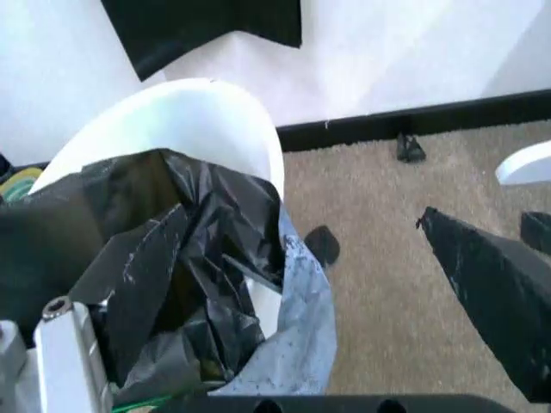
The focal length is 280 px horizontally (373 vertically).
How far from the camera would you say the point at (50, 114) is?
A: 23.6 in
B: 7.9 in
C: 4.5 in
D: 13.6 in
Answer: A
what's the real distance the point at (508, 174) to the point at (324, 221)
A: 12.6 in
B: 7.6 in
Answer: A
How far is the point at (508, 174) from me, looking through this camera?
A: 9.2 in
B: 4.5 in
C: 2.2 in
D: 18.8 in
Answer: D
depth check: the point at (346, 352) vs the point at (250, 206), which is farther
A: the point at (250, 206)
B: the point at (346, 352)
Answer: B
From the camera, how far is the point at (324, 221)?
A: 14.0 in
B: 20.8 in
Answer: B
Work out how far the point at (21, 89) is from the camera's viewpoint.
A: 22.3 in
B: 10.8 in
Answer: A
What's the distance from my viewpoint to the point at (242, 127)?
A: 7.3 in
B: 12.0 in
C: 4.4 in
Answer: B
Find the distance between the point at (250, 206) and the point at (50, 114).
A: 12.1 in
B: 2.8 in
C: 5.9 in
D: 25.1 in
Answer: D
